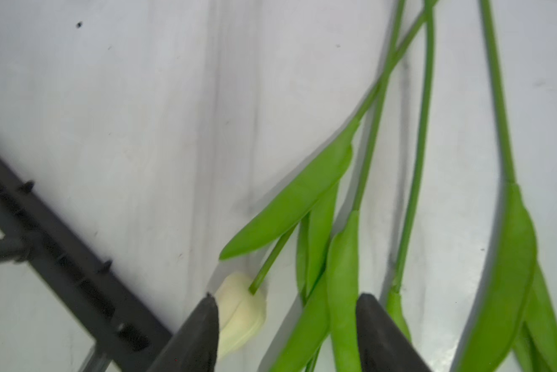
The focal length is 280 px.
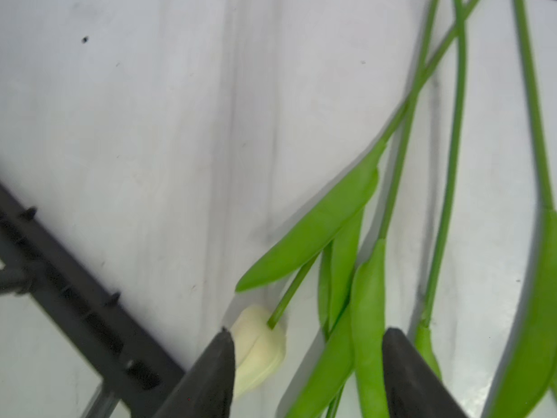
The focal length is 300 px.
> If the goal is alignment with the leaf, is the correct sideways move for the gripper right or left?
right
